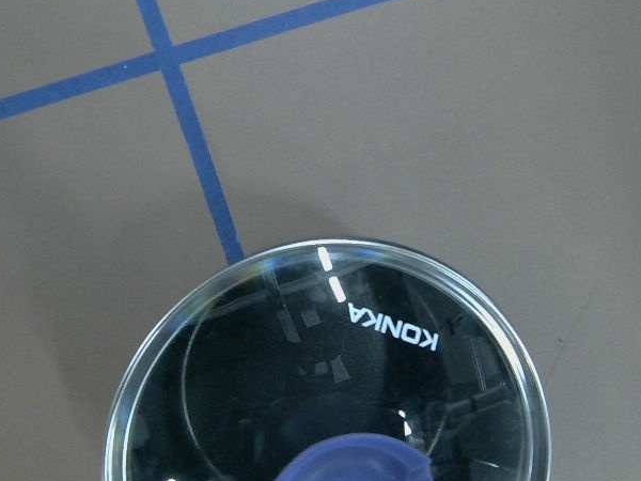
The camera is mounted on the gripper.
Input: Work out how far pixel column 62, row 281 is from the camera's viewpoint.
a. 127 millimetres
b. 1136 millimetres
c. 547 millimetres
d. 263 millimetres
Output: d.
Input: Please tell me the depth of pixel column 245, row 269 as seen from the camera.
a. 118 millimetres
b. 35 millimetres
c. 215 millimetres
d. 65 millimetres
Output: c.
Input: is pixel column 409, row 326 more distant from the lens than pixel column 406, row 18
a. Yes
b. No
Output: b.
Input: distance from pixel column 62, row 281 to pixel column 406, row 18?
a. 236 millimetres
b. 386 millimetres
c. 89 millimetres
d. 145 millimetres
Output: a.
Input: Depth estimate for pixel column 41, row 464, please.
a. 580 millimetres
b. 265 millimetres
Output: b.
Input: distance camera pixel column 15, row 262
a. 148 millimetres
b. 84 millimetres
c. 260 millimetres
Output: c.
Input: How far is pixel column 503, row 196 from where the picture was taken?
a. 165 millimetres
b. 288 millimetres
Output: b.
